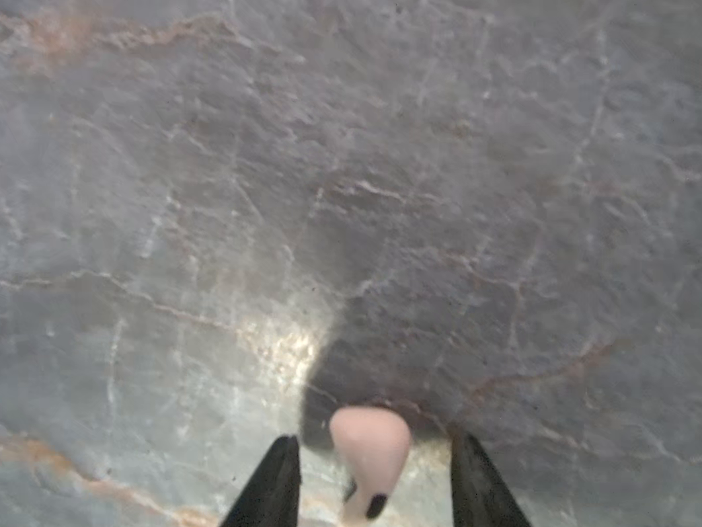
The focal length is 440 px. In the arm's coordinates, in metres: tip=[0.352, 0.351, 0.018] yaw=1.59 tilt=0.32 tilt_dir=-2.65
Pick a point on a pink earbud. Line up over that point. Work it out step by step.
Pink earbud: at (369, 430)
Where the gripper would land: (373, 465)
Gap right in the picture ≈ -0.001 m
Gap up in the picture ≈ 0.008 m
Picture right, in the arm's axes = (cos(yaw), sin(yaw)) = (cos(1.59), sin(1.59)) = (-0.019, 1.000)
Picture up, in the arm's axes = (-sin(yaw), cos(yaw)) = (-1.000, -0.019)
Move = gap right * picture right + gap up * picture up = -0.001 * (-0.019, 1.000) + 0.008 * (-1.000, -0.019) = (-0.008, -0.001) m
Goal = tip + move = (0.352, 0.351) + (-0.008, -0.001) = (0.344, 0.350) m
Length of the move = sqrt((-0.008)^2 + (-0.001)^2) = 0.008 m
Lined up before the move (within 0.02 m)? 0.008 < 0.02, so yes
